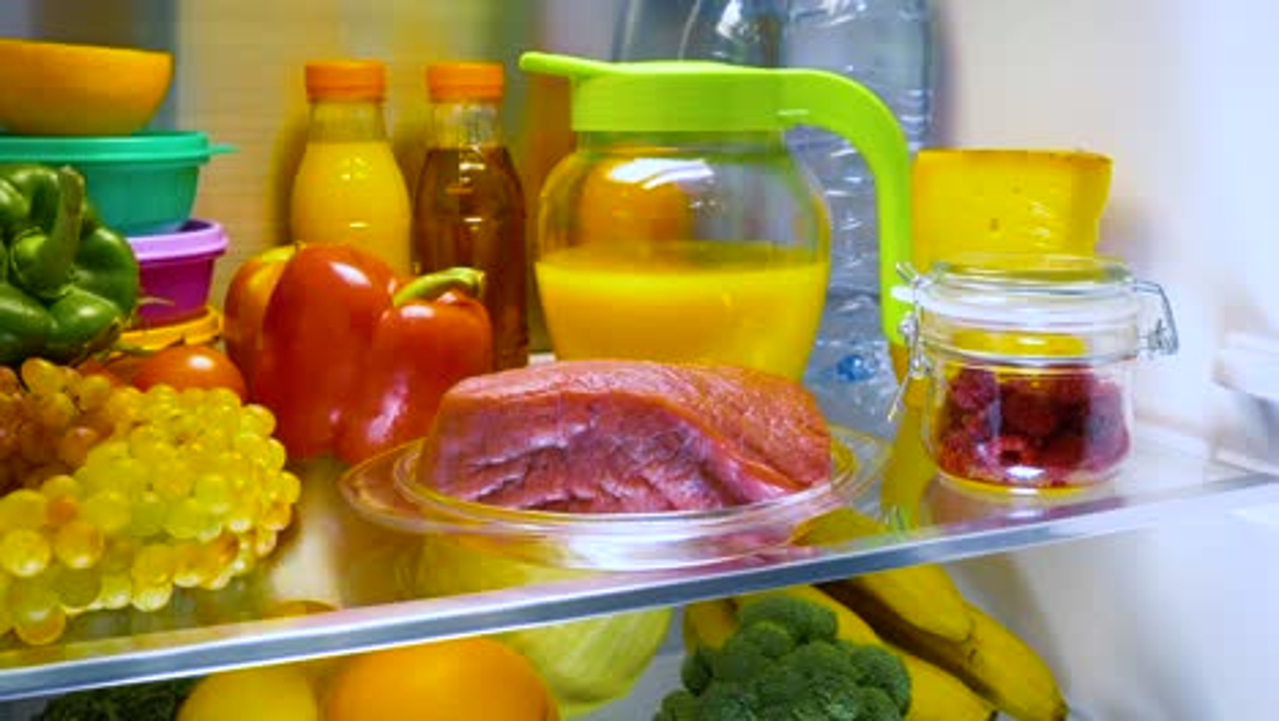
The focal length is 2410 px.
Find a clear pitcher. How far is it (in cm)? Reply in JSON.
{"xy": [703, 211], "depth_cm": 117.9}
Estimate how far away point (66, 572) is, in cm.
93.8
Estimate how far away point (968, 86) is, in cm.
132.4
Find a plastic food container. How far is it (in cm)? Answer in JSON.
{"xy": [610, 531], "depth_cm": 100.6}
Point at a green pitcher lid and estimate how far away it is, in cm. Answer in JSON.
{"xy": [673, 94], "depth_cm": 115.1}
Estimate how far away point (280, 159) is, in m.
1.327
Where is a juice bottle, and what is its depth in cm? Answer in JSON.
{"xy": [474, 200], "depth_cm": 131.2}
